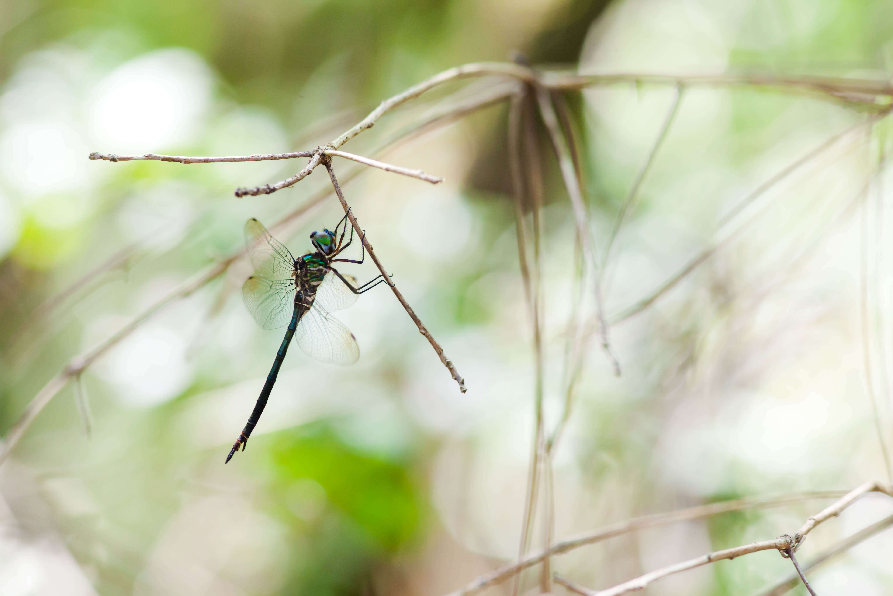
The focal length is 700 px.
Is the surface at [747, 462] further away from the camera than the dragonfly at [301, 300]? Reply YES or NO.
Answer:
YES
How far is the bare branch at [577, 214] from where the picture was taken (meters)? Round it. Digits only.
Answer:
0.18
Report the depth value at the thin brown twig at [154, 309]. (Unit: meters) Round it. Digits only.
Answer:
0.21
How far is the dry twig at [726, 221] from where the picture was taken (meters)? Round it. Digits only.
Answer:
0.21
